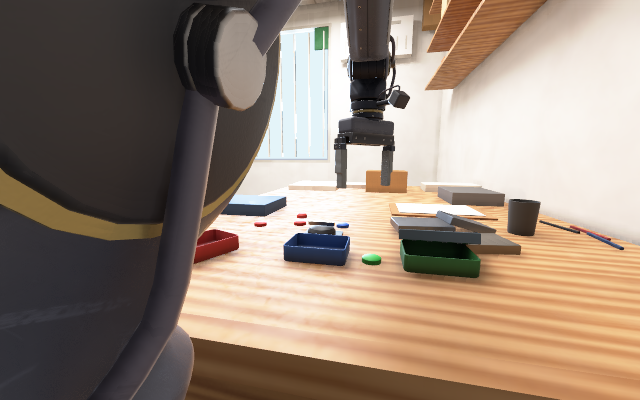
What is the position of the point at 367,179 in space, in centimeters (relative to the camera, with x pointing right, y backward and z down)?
(31.1, -169.0, -13.4)

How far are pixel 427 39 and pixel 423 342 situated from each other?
10.585ft

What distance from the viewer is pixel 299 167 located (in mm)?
3235

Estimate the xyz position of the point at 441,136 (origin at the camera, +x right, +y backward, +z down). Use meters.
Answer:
(1.298, -2.755, -0.678)

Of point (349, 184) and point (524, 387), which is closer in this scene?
point (524, 387)

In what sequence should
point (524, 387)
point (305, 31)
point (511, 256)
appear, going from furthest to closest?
1. point (305, 31)
2. point (511, 256)
3. point (524, 387)

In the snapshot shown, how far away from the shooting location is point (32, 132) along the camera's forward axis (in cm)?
2.7

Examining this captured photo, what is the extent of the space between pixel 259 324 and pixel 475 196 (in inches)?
46.76

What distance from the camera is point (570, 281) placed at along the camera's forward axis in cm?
44.9

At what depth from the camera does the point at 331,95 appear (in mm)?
3023

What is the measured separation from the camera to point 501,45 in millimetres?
1452

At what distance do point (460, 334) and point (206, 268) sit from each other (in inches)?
17.07

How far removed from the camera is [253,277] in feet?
1.515

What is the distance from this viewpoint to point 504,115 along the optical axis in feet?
4.556

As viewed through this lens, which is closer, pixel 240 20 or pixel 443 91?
pixel 240 20

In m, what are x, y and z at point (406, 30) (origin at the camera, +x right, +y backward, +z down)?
(0.895, -2.669, -1.755)

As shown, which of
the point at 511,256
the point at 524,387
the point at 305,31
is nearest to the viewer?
the point at 524,387

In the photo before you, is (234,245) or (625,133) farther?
(625,133)

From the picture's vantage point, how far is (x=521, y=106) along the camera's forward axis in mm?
1226

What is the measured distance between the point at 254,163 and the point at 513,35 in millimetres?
2772

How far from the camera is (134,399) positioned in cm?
5.4

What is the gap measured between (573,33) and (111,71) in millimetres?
1394
